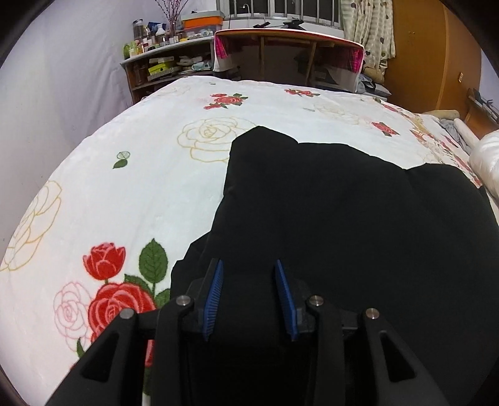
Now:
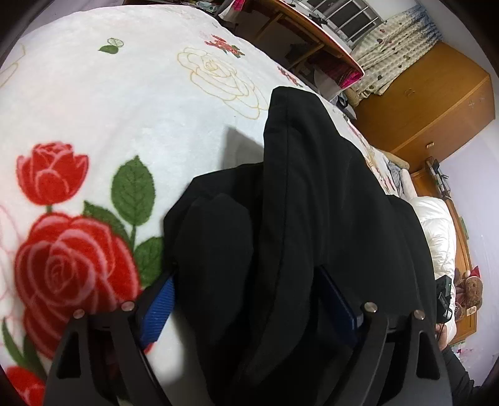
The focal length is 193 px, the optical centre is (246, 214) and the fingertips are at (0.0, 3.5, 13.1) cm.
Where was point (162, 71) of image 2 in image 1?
[166, 161]
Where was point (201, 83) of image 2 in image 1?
[200, 156]
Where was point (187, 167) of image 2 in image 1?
[191, 235]
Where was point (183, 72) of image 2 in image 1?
[184, 153]
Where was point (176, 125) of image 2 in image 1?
[181, 204]
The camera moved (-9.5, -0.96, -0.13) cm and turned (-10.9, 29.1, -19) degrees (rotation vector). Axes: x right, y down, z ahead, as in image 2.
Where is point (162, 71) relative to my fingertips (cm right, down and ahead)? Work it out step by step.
In image 1: (166, 161)
Lens distortion: too large to triangulate
Depth by eye: about 16.3 cm
Right of the camera: about -9.9 cm
Down from the camera: about -16.8 cm
From the fingertips = (right, down, depth) - fingertips = (-9.9, -16.8, 16.3) - (0.0, 3.5, 13.1) = (-9.9, -20.3, 3.2) cm
Between the fingers? no
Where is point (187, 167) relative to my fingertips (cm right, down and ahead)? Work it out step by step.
In image 1: (191, 235)
Lens distortion: small
Corrected for the turn = (191, 235) rotated by (10.9, -29.1, 19) degrees = (55, 152)
Parallax in x = 55 - 187 = -132 px
Pixels from centre = 55 - 246 = -191 px
Depth = (focal length * move right - pixels from centre * move ahead) / parallax = (193 * (-9.5) - (-191) * (-0.13)) / (-132) = (-1833.5 - 24.83) / (-132) = -1858.33 / (-132) = 14.1 cm
Right of the camera: about -4.5 cm
Down from the camera: about -3.6 cm
From the fingertips = (right, down, depth) - fingertips = (-4.5, -3.6, 14.1) - (0.0, 3.5, 13.1) = (-4.5, -7.1, 1.0) cm
Between the fingers? no
